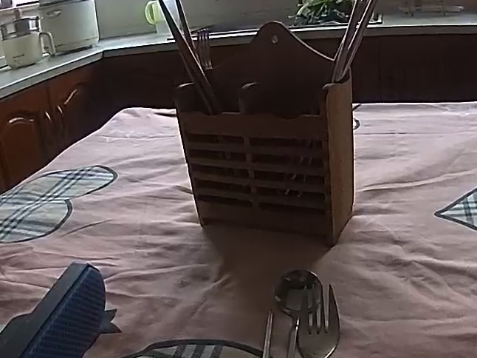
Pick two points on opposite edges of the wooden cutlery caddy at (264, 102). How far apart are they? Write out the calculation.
Actual span: about 19.0 cm
Edges: (264, 25), (264, 228)
Apparent span = 228 - 25 = 203 px
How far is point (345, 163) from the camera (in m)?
0.404
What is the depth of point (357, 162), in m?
0.551
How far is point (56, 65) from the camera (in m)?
1.455
